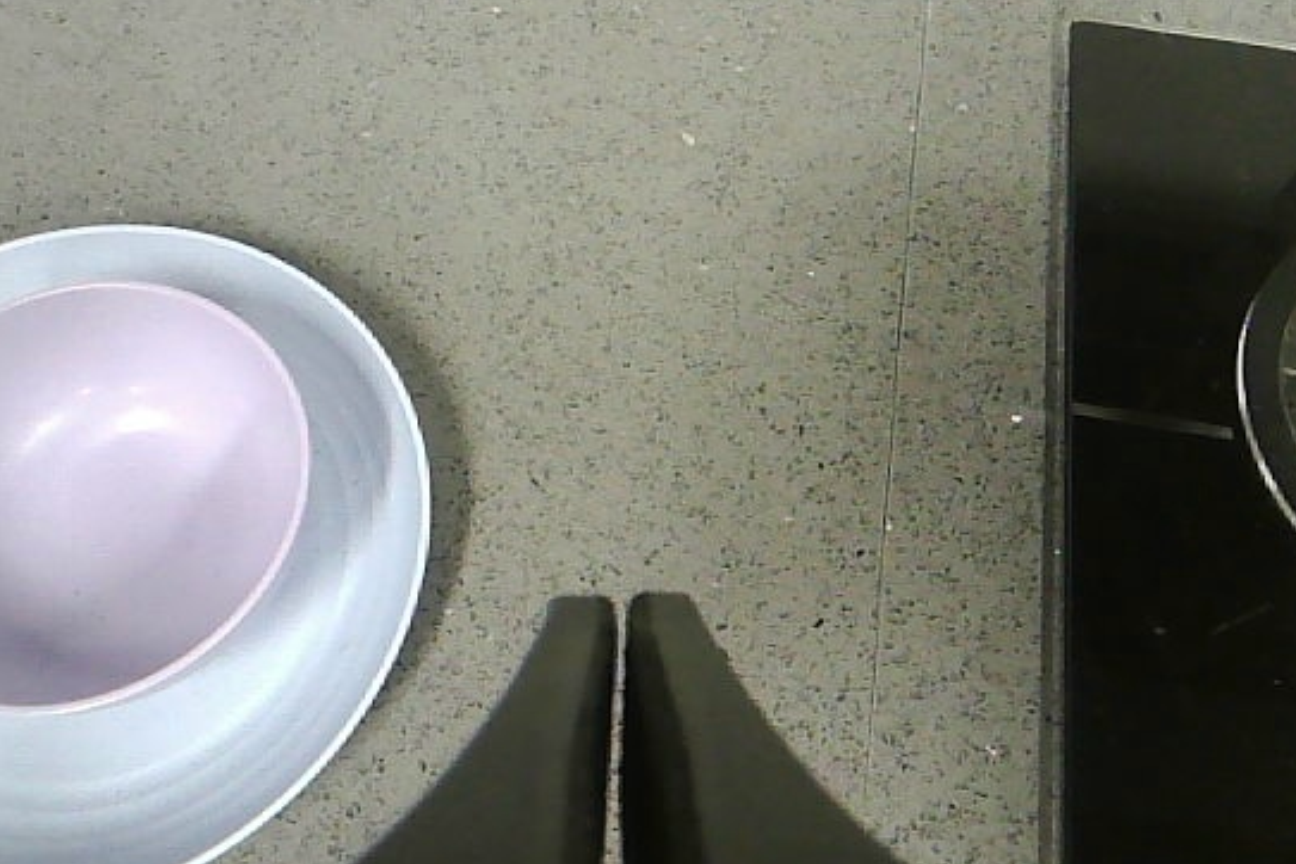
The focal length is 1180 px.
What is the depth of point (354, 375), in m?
0.40
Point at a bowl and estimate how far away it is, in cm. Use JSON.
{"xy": [87, 471], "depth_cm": 39.4}
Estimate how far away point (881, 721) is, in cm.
37.6
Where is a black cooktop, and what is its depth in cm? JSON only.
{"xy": [1227, 686], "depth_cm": 38.0}
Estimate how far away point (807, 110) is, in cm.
49.0
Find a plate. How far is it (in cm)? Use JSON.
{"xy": [1, 817], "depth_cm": 34.3}
